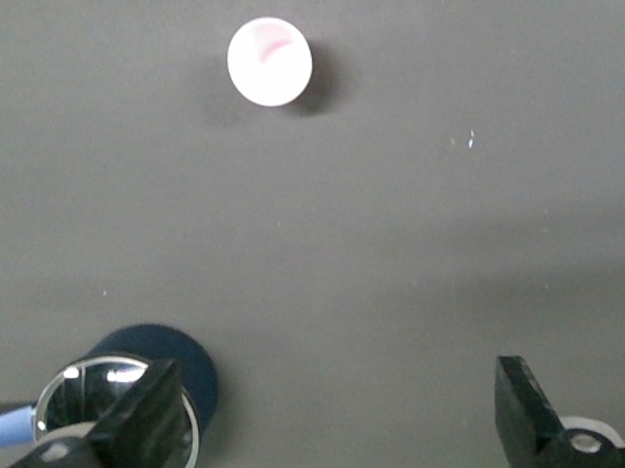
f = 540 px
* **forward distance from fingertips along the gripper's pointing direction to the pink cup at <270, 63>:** 37.7 cm
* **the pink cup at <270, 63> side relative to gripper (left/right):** Left
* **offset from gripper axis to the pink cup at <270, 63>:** 9.2 cm left; 15.5 cm up
